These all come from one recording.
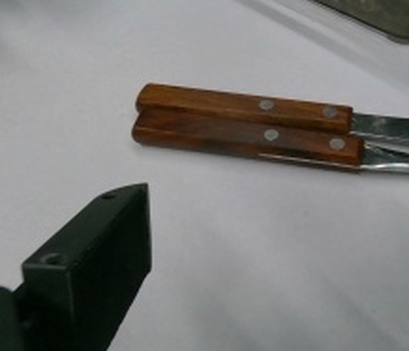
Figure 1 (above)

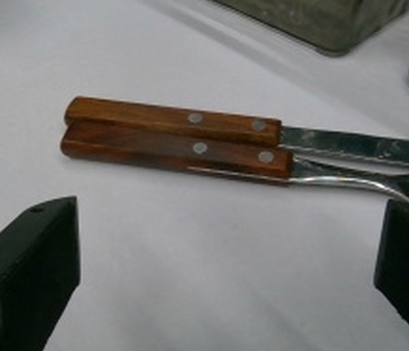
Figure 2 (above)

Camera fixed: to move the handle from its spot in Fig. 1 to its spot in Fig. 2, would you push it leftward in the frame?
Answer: yes
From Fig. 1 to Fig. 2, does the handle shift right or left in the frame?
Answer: left
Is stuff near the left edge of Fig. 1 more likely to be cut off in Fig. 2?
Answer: yes
